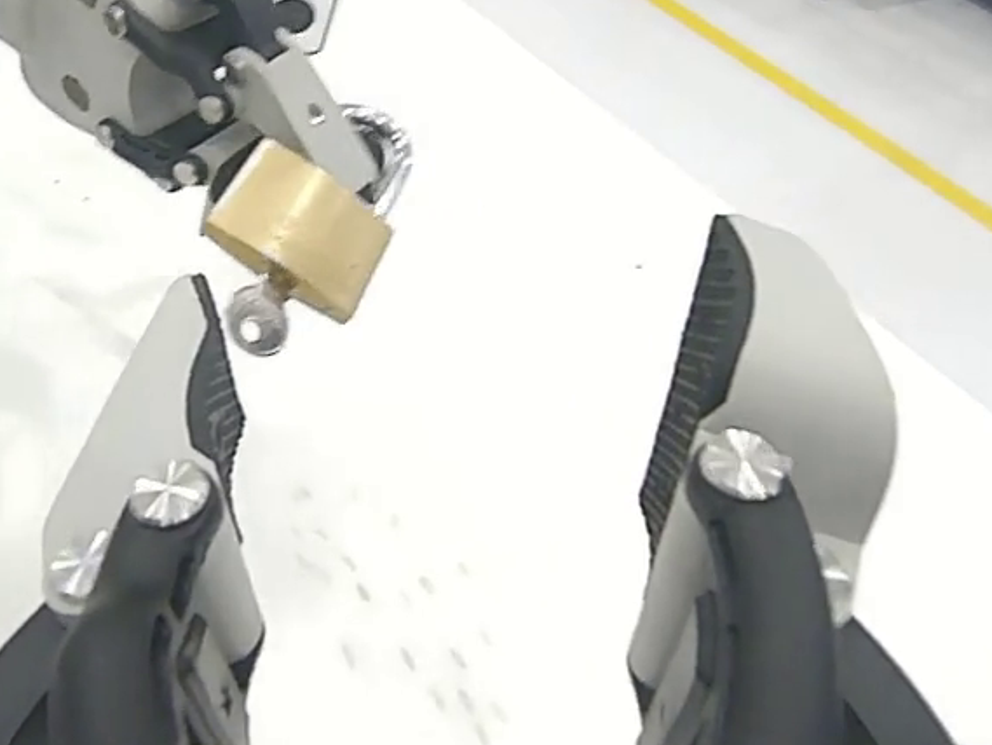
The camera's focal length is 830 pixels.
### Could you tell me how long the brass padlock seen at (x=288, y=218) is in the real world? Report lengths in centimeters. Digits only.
4.5

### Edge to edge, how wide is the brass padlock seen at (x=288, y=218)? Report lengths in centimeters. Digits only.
3.1

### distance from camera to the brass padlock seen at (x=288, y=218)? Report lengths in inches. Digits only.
8.3

